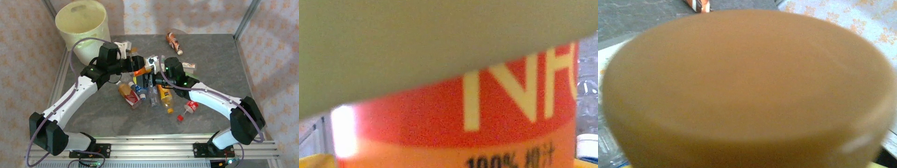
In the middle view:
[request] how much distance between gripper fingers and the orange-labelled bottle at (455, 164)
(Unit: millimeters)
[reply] 42 millimeters
